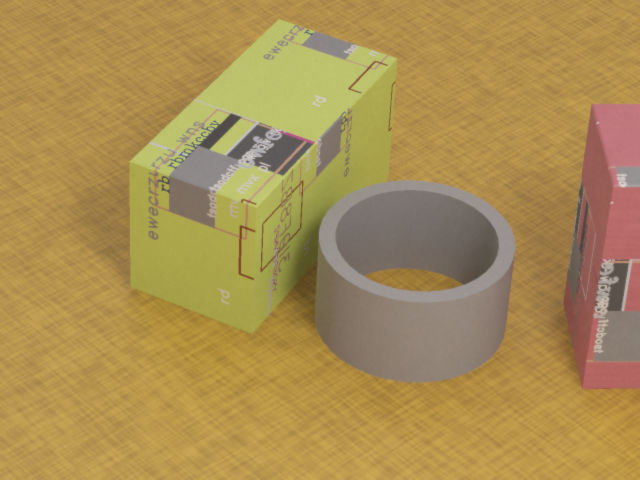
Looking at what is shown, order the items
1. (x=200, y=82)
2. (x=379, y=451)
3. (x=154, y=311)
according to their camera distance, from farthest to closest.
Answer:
(x=200, y=82) → (x=154, y=311) → (x=379, y=451)

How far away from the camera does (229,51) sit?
1265mm

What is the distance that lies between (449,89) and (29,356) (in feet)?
1.010

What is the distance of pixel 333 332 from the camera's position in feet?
3.488

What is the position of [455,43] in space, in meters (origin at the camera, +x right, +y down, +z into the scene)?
(0.076, -0.110, 1.281)

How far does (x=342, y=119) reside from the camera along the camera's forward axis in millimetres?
1091

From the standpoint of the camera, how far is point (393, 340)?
104.3 centimetres

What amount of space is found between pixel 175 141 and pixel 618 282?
21.5cm

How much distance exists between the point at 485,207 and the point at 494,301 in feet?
0.184

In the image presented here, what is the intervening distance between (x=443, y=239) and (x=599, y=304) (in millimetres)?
108

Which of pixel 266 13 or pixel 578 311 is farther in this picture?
pixel 266 13

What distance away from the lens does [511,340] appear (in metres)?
1.083

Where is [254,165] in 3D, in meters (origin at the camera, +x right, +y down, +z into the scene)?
(-0.030, -0.034, 1.055)

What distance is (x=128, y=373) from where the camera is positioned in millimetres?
1053

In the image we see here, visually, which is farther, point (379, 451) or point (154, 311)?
point (154, 311)

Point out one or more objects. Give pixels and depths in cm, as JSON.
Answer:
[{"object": "box", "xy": [258, 173], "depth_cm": 105.0}]

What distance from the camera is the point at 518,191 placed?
1176 mm

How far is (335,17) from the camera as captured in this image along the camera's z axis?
1297 millimetres
